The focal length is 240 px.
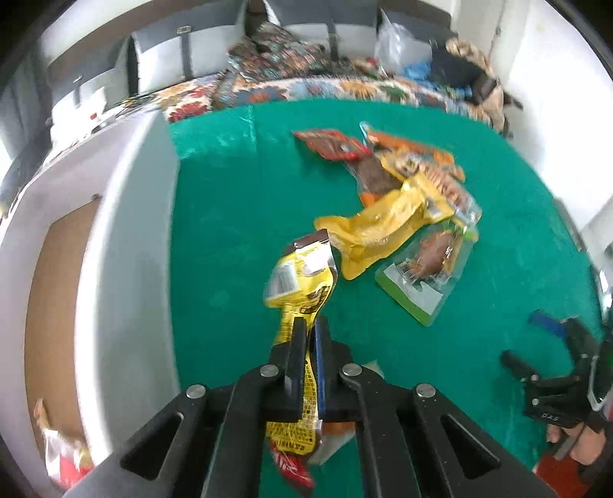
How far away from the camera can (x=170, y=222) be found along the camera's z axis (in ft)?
0.799

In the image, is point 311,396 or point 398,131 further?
point 398,131

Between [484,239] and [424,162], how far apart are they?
133 millimetres

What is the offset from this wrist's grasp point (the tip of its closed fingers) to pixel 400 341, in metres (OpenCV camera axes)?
(0.081, 0.035, 0.060)

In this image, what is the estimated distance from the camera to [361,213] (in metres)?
0.230

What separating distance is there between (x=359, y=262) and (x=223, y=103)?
688mm

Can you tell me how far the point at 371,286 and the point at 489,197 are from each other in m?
0.291

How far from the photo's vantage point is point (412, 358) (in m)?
0.182

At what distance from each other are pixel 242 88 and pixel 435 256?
803 mm

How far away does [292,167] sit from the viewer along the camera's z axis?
0.293 metres

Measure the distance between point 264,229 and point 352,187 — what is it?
0.401 feet

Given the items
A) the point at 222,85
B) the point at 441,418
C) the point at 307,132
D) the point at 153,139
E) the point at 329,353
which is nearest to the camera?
the point at 441,418

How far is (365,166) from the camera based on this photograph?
0.911 feet

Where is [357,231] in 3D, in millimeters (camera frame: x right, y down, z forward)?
(46, -31, 220)

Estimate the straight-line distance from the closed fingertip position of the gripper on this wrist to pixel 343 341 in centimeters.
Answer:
7.3

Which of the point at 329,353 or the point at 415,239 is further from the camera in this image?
the point at 415,239

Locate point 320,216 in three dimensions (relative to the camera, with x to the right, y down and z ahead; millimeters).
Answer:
(12, -51, 254)

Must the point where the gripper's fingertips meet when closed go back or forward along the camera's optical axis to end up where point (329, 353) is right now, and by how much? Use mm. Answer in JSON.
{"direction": "back", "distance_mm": 42}

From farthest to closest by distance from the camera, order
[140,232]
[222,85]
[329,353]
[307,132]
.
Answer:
[222,85], [307,132], [140,232], [329,353]

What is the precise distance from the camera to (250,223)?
245 mm

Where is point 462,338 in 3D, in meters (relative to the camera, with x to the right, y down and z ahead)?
(0.153, 0.075, 0.191)

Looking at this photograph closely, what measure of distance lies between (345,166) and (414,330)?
0.711ft

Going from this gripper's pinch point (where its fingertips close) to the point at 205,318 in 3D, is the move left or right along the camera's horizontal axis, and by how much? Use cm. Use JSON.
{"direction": "left", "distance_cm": 9.3}

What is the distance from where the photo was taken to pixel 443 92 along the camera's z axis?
768 millimetres

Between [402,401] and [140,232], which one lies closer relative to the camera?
[402,401]

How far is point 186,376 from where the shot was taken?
0.166 m

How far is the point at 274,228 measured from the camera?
0.244m
